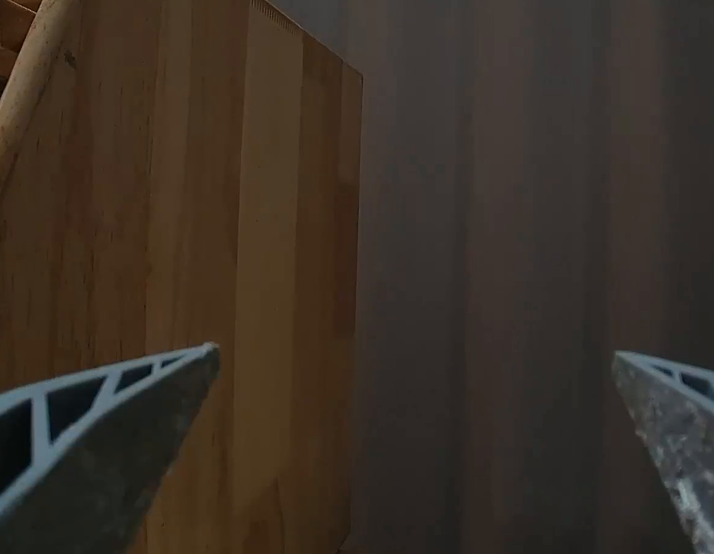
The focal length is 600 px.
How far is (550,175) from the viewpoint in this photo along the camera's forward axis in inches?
35.64

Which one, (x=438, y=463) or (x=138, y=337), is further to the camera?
(x=438, y=463)

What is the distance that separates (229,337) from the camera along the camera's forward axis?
307mm

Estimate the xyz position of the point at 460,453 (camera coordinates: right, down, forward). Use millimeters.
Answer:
(162, 287, 968)

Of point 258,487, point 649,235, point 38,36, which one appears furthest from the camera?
point 649,235

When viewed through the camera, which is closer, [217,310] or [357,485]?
[217,310]

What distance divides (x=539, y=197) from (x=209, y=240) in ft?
2.40

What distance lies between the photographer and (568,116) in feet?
2.93

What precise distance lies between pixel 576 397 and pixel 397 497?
0.34 meters

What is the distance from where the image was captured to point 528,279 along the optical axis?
922 mm

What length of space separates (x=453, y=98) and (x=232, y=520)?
2.612 feet

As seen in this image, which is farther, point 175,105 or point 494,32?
point 494,32

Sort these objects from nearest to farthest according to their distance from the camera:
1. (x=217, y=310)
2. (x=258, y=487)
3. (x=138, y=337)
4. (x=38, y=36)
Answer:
(x=38, y=36)
(x=138, y=337)
(x=217, y=310)
(x=258, y=487)

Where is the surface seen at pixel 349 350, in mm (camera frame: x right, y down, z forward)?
(-8, 60, 482)

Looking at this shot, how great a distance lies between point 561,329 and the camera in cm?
91.1

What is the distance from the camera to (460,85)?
955 millimetres

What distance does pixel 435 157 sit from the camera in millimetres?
972

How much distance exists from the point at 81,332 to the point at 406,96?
857mm

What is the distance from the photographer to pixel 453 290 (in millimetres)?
966

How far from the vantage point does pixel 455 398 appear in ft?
3.18

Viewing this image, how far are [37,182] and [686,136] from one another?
900 millimetres

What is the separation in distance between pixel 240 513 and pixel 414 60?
2.727 feet

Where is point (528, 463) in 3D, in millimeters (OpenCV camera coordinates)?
(264, 297, 935)
